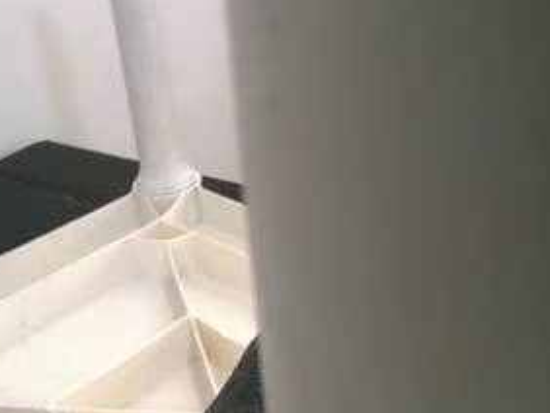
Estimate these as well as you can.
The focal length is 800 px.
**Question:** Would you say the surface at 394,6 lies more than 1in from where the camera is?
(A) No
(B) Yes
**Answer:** B

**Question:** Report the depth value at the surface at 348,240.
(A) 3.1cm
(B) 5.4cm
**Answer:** B

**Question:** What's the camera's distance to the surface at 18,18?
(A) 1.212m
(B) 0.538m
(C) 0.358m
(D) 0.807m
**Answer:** D

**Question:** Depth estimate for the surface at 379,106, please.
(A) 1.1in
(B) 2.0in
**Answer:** B

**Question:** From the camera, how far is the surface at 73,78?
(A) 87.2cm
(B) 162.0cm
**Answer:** A

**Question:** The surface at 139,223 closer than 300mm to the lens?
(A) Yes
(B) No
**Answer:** B

